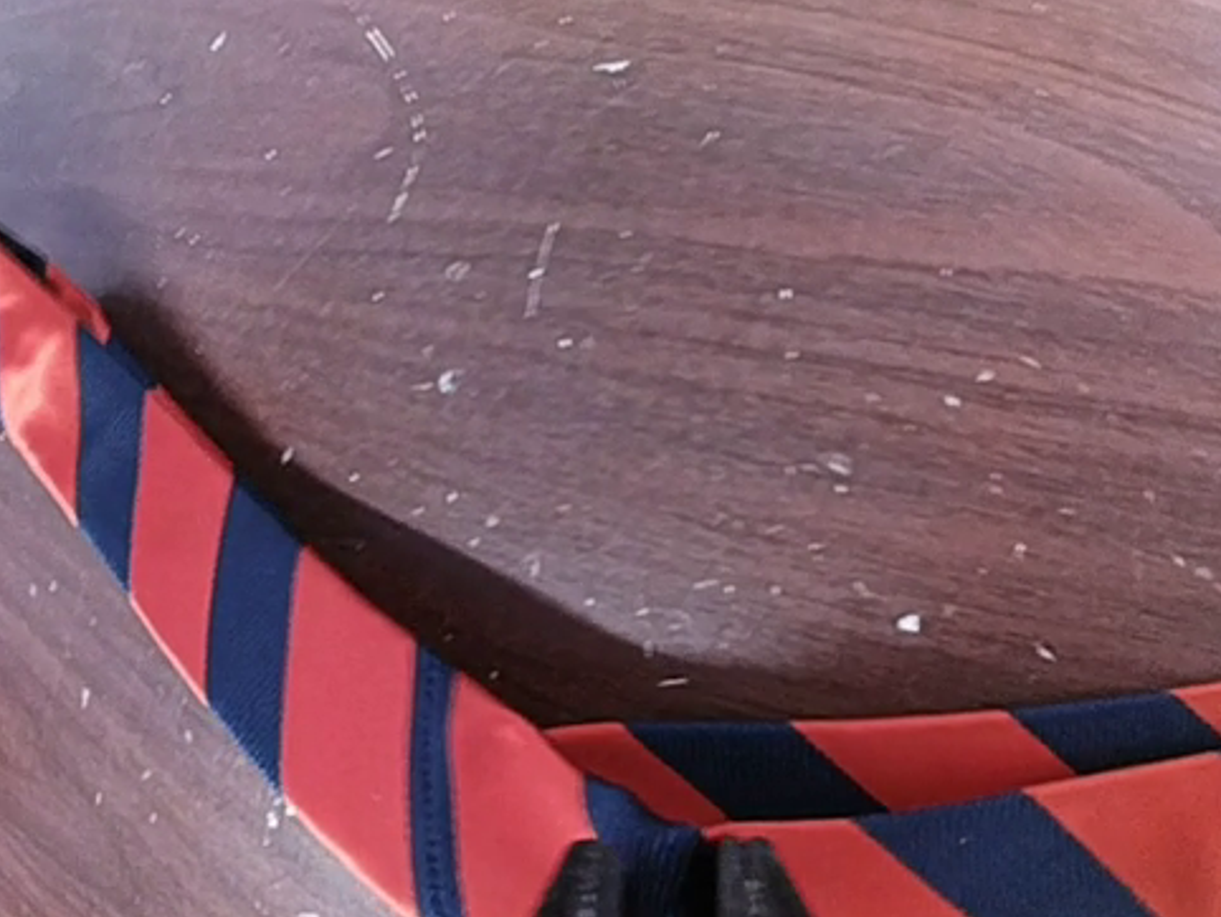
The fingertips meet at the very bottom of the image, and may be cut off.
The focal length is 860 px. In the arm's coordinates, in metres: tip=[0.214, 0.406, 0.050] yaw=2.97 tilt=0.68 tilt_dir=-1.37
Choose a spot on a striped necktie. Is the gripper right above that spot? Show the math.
Striped necktie: at (994, 865)
Going straight down, the gripper lands at: (669, 877)
Offset right in the picture ≈ 0.039 m
Offset up in the picture ≈ -0.004 m
Picture right, in the arm's axes = (cos(yaw), sin(yaw)) = (cos(2.97), sin(2.97)) = (-0.985, 0.171)
Picture up, in the arm's axes = (-sin(yaw), cos(yaw)) = (-0.171, -0.985)
Move = offset right × picture right + offset up × picture up = 0.039 × (-0.985, 0.171) + (-0.004) × (-0.171, -0.985) = (-0.038, 0.011) m
New position = tip + move = (0.214, 0.406) + (-0.038, 0.011) = (0.176, 0.417) m
Distance to move = √((-0.038)² + 0.011²) = 0.040 m
Lined up (within 0.02 m)? 0.040 ≥ 0.02, so no
